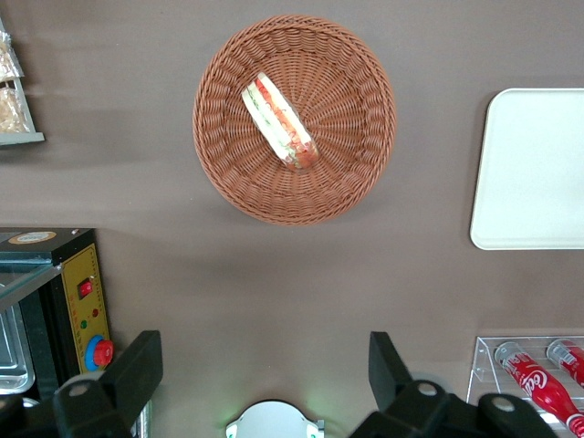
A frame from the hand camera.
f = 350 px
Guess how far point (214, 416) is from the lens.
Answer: About 71.9 cm
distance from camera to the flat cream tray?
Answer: About 58.8 cm
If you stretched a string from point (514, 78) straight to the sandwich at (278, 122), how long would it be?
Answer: About 38.4 cm
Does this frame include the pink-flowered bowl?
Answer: No
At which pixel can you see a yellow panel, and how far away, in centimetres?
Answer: (78, 291), 55.0 cm
